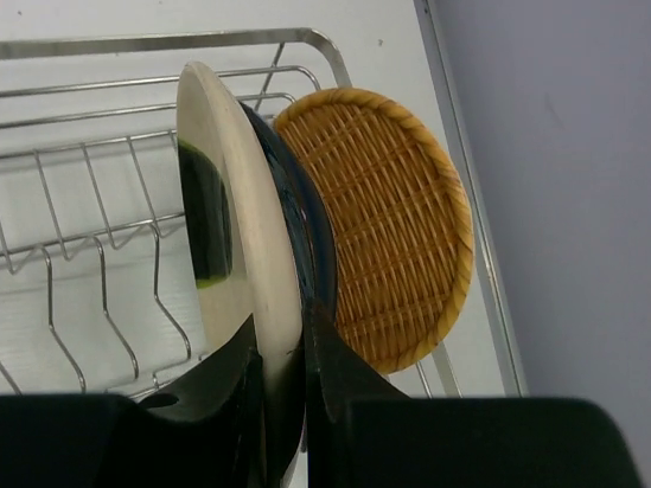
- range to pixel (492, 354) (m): 0.456
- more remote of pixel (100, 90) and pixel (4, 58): pixel (100, 90)
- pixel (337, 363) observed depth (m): 0.092
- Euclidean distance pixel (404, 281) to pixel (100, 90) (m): 0.265
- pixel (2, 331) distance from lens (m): 0.284
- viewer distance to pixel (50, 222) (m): 0.310
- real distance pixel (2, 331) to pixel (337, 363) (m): 0.282
